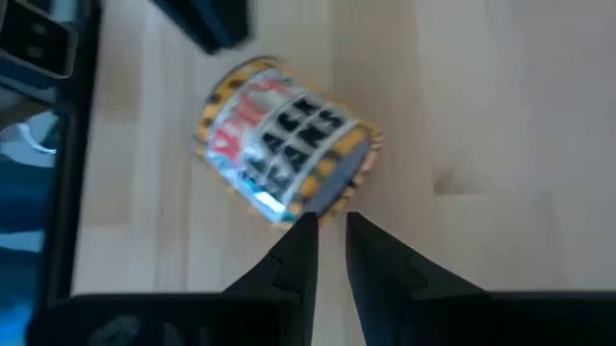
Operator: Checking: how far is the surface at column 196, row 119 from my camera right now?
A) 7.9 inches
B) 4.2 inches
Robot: A) 7.9 inches
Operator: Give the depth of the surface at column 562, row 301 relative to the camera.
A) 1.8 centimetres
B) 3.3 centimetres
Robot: B) 3.3 centimetres
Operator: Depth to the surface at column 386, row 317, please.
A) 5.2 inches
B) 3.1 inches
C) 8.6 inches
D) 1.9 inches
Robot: B) 3.1 inches
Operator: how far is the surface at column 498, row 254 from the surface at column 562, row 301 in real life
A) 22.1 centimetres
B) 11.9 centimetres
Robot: B) 11.9 centimetres
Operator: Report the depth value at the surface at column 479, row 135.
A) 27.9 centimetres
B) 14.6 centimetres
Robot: B) 14.6 centimetres
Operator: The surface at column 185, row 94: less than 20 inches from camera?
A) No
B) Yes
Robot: B) Yes
